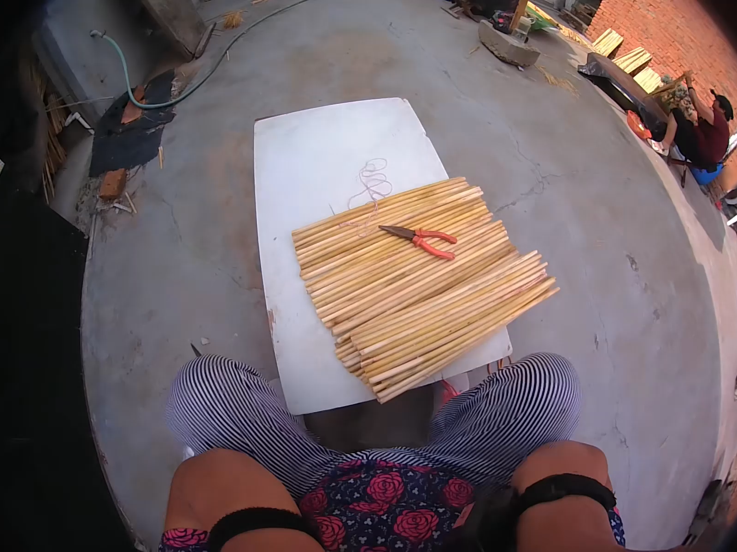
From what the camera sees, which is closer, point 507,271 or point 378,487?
point 378,487

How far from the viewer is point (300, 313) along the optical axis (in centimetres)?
49.9

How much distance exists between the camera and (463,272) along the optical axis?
528 mm

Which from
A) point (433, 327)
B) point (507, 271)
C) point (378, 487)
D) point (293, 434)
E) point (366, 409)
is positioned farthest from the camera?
point (366, 409)

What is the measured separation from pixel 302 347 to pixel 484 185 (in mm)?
755

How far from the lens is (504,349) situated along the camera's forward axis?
495mm

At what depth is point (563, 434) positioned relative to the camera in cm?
24.3

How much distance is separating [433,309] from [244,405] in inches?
12.96

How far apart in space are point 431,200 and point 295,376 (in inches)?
17.23

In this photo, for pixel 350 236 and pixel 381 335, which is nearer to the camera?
pixel 381 335

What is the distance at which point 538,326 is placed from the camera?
701 mm

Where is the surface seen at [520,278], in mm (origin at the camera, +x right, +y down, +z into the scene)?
(288, 3, 484)

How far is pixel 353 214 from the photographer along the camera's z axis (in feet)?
1.827

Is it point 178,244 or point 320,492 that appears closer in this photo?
point 320,492

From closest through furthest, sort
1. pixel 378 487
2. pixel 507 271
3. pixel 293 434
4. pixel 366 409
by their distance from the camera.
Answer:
1. pixel 378 487
2. pixel 293 434
3. pixel 507 271
4. pixel 366 409

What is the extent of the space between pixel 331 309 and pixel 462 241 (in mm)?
289

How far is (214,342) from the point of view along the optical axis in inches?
25.74

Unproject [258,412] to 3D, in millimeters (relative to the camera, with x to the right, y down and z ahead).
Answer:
(-141, 174, 314)

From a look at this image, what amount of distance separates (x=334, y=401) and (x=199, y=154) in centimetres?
92.8

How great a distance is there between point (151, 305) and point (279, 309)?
1.693 feet

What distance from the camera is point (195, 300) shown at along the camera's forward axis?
0.682 meters

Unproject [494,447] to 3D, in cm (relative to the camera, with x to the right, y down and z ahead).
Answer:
(15.9, 21.4, 28.2)

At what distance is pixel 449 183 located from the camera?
0.597m
